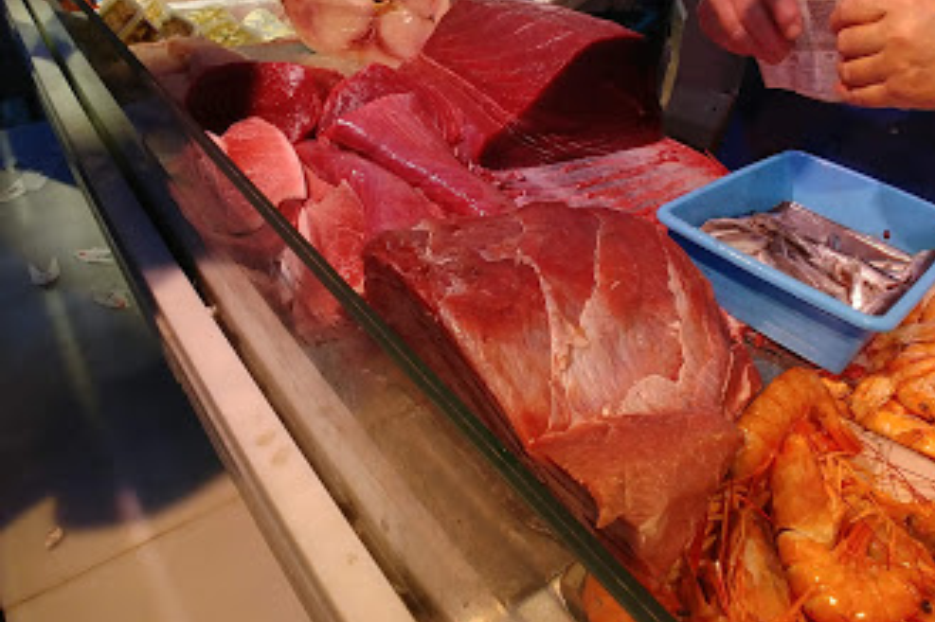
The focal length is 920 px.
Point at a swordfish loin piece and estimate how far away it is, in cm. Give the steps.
Pixel: (578, 359)
Opposite edges: (422, 225), (717, 484)
Span in pixels = √((717 − 422)² + (484 − 225)²) = 393 px
True span ≈ 24.4 cm
Distance = focal length × true span / span in pixels = 920 × 24.4 / 393 = 57.1 cm
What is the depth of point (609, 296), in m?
0.598
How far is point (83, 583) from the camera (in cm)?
72.9
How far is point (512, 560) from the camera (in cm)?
46.0
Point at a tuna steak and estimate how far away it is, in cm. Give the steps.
Pixel: (547, 80)
Opposite edges: (430, 38), (657, 120)
Span in pixels = √((657 − 430)² + (120 − 38)²) = 241 px
True span ≈ 24.5 cm
Distance = focal length × true span / span in pixels = 920 × 24.5 / 241 = 93.5 cm
